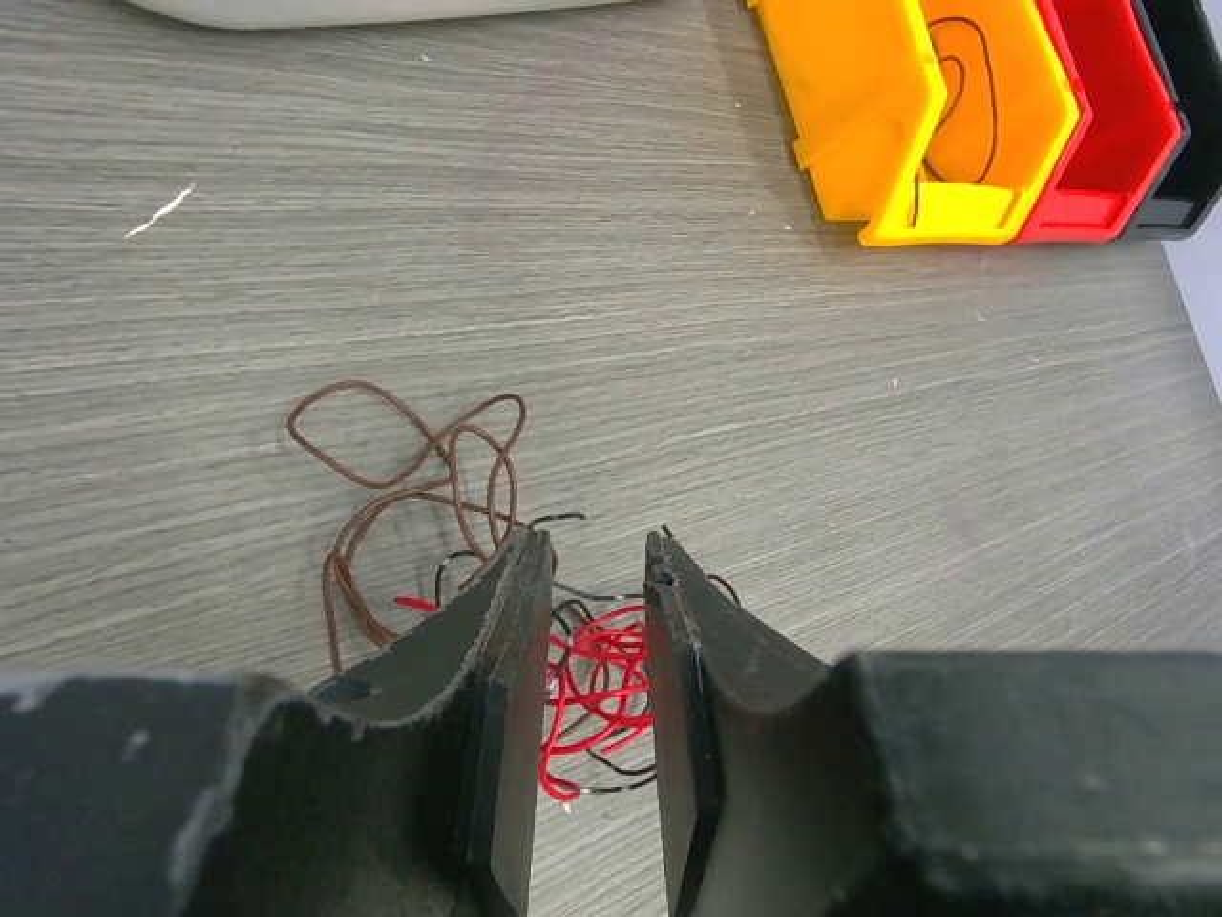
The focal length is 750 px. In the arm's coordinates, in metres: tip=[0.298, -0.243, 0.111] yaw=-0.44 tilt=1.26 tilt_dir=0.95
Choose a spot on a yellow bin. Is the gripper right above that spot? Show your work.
Yellow bin: pixel (860, 115)
Where the gripper would land: (446, 612)
Gap right in the picture ~ 0.154 m
Gap up in the picture ~ 0.220 m
Picture right, in the arm's axes = (cos(yaw), sin(yaw)) = (cos(-0.44), sin(-0.44)) = (0.905, -0.426)
Picture up, in the arm's axes = (-sin(yaw), cos(yaw)) = (0.426, 0.905)
Move = gap right * picture right + gap up * picture up = 0.154 * (0.905, -0.426) + 0.220 * (0.426, 0.905) = (0.233, 0.133) m
Target = tip + move = (0.298, -0.243) + (0.233, 0.133) = (0.531, -0.110) m
Distance to move = sqrt(0.233**2 + 0.133**2) = 0.268 m
Lined up (within 0.02 m)? 0.268 >= 0.02, so no
